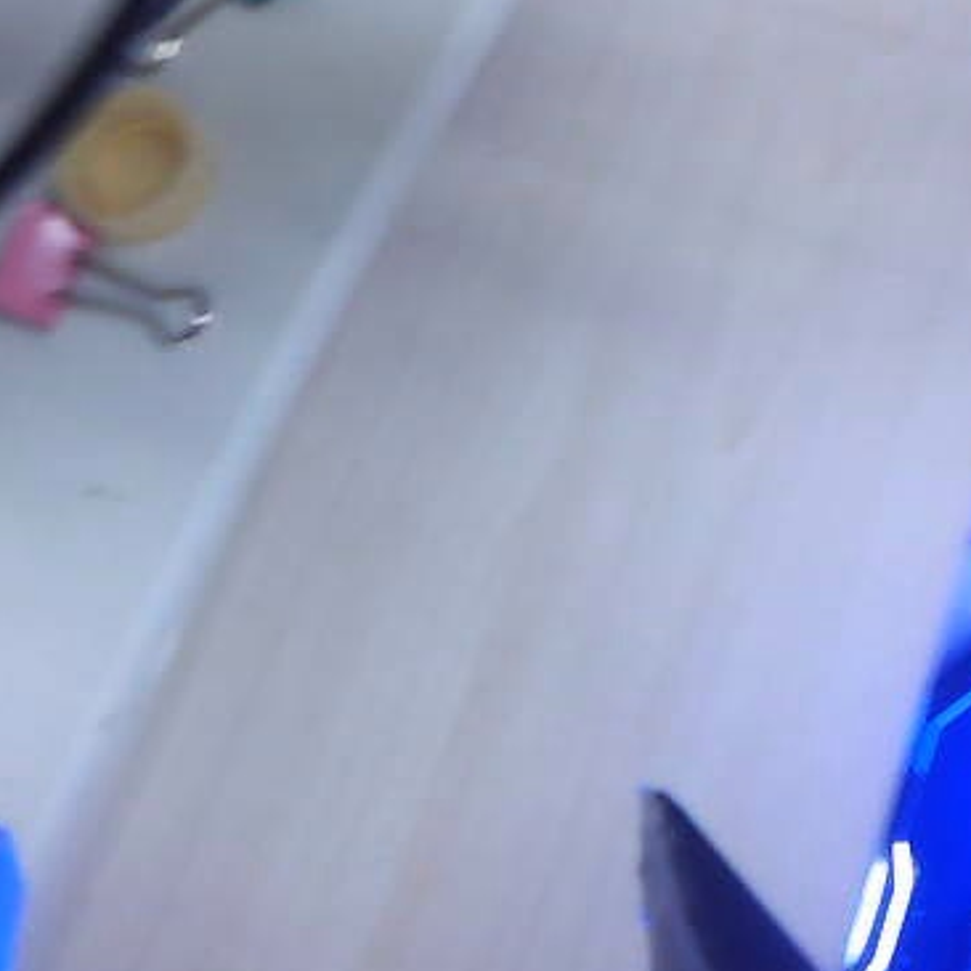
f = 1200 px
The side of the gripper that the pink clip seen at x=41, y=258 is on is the left.
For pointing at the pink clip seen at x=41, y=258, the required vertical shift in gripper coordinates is down.
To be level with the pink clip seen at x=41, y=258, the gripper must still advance 18.1 cm.
